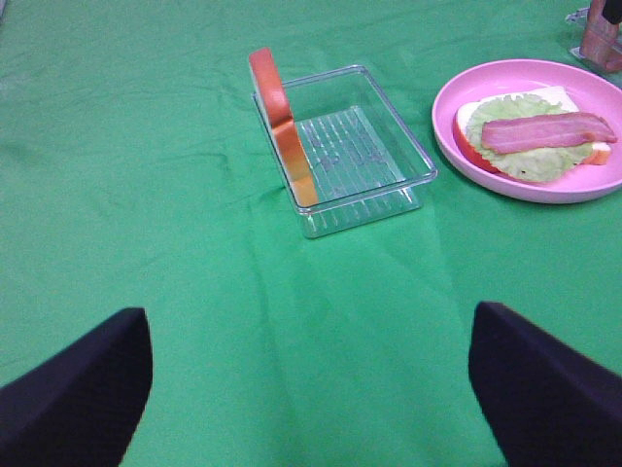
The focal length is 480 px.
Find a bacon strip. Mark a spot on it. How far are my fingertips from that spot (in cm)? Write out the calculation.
Where the fingertips would meet: at (308, 338), depth ≈ 12.1 cm
Bacon strip: at (573, 128), depth ≈ 47.2 cm
Ahead = object depth − fingertip depth = 47.2 − 12.1 = 35.1 cm
Right of the fingertips ≈ 25.8 cm
Down from the fingertips ≈ -11.3 cm
Total distance = √(ahead² + right² + down²) = √(35.1² + 25.8² + (-11.3)²) = 45.0 cm
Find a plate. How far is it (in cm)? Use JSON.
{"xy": [595, 94], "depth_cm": 53.3}
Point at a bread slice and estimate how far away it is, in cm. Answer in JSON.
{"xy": [554, 94], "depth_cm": 53.3}
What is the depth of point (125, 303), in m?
0.419
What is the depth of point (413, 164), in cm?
46.8
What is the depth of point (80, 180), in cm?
52.5
